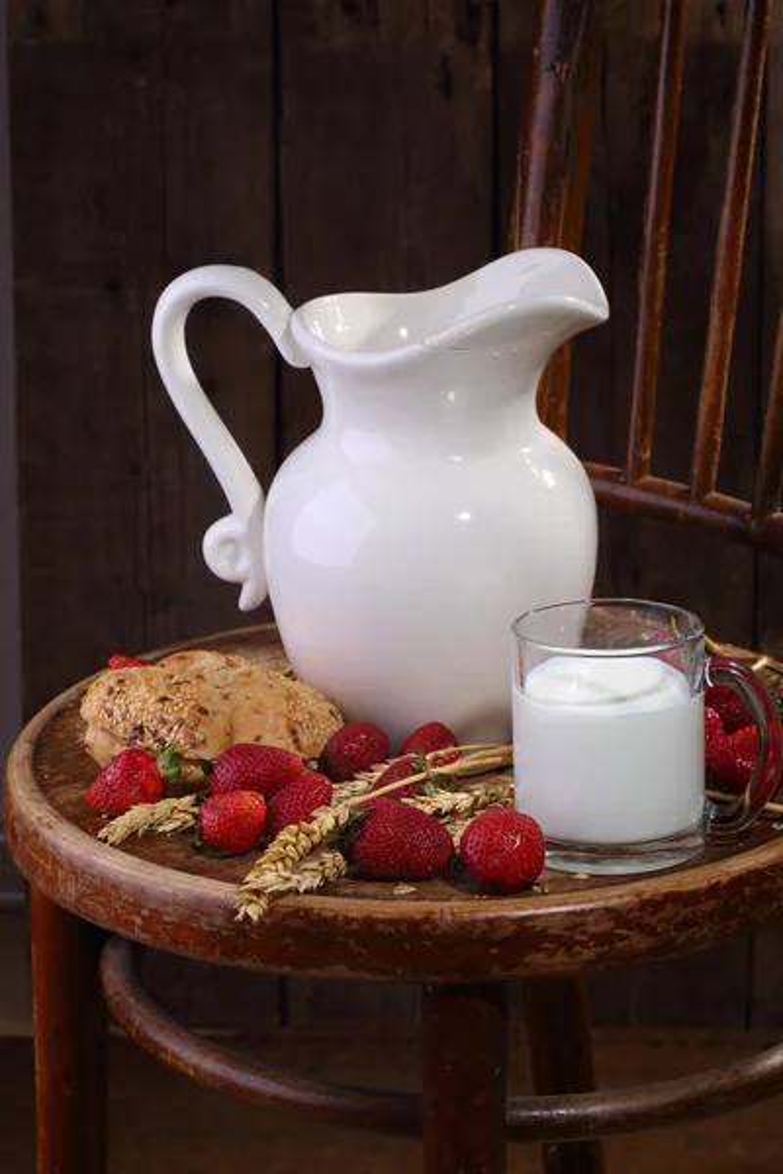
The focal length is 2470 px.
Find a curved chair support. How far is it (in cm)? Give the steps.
Position in the image: (233, 1063)
Edges: (104, 993), (417, 1133)
Size in the image = √((417 - 104)² + (1133 - 993)²) = 343 px
Actual size ≈ 15.7 cm
Distance = focal length · actual size / size in the image = 2470 · 15.7 / 343 = 113.1 cm
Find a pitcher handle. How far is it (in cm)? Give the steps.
Position in the image: (208, 425)
Edges: (208, 265), (243, 609)
Size in the image = √((243 - 208)² + (609 - 265)²) = 346 px
Actual size ≈ 18.1 cm
Distance = focal length · actual size / size in the image = 2470 · 18.1 / 346 = 129.2 cm
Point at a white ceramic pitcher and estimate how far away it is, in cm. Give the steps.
Position in the image: (404, 484)
Edges: (400, 296), (412, 726)
Size in the image = √((412 - 400)² + (726 - 296)²) = 430 px
Actual size ≈ 20.8 cm
Distance = focal length · actual size / size in the image = 2470 · 20.8 / 430 = 119.5 cm
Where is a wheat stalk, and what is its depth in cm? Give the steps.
Position in the image: (331, 822)
Edges: (237, 895), (509, 746)
Size in the image = √((509 - 237)² + (895 - 746)²) = 310 px
Actual size ≈ 13.0 cm
Distance = focal length · actual size / size in the image = 2470 · 13.0 / 310 = 103.6 cm
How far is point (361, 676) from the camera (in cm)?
120.5
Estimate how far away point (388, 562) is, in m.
1.18
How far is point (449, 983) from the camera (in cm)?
101.2
